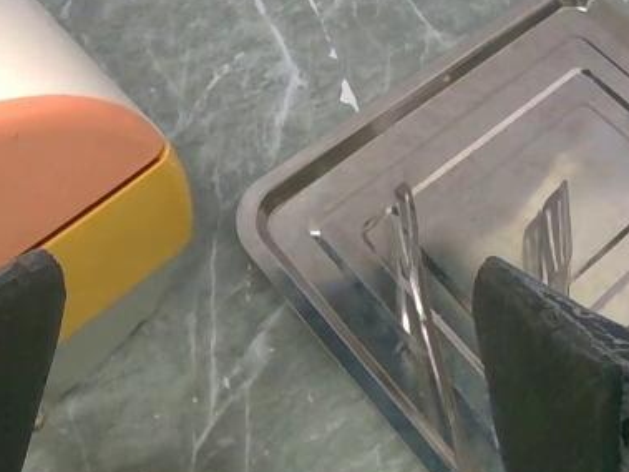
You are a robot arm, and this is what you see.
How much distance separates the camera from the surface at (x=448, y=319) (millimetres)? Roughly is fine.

approx. 442 mm

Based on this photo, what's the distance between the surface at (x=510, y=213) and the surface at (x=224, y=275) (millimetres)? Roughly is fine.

approx. 190 mm

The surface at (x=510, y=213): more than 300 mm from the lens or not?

yes

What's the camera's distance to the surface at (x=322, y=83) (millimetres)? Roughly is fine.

approx. 507 mm

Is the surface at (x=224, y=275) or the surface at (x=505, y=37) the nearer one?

the surface at (x=224, y=275)

